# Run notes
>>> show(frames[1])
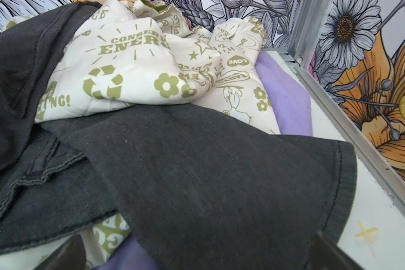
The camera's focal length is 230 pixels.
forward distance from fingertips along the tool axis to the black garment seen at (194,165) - 2 inches
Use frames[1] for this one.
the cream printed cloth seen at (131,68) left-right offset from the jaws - left: 2 inches
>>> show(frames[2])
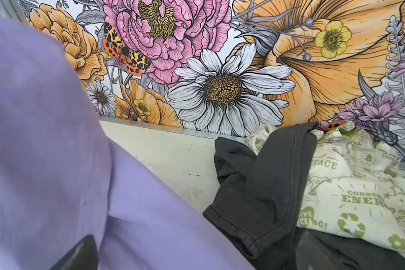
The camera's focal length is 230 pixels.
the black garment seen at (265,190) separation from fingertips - 12 inches
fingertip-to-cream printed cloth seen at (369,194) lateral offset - right: 10 inches
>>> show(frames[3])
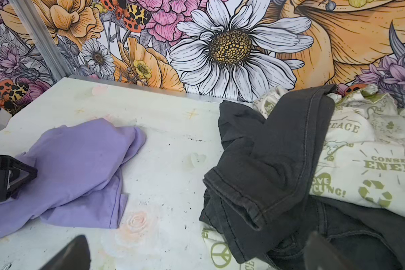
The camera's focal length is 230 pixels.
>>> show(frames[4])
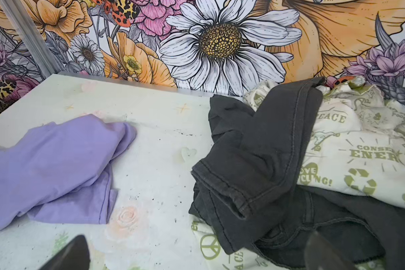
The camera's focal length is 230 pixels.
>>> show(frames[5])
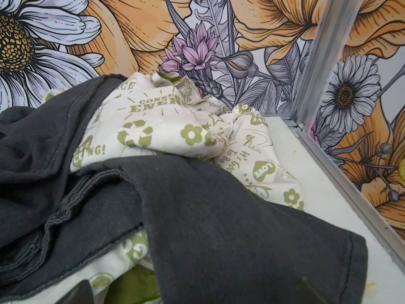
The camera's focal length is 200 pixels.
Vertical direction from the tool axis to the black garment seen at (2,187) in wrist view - up
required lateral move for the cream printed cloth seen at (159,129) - left
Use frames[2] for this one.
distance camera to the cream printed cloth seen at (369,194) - 12 inches
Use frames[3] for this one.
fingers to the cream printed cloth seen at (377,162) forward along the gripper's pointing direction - 6 inches
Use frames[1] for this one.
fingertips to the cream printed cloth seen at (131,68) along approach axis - 4 inches
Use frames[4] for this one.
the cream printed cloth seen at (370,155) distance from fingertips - 11 inches
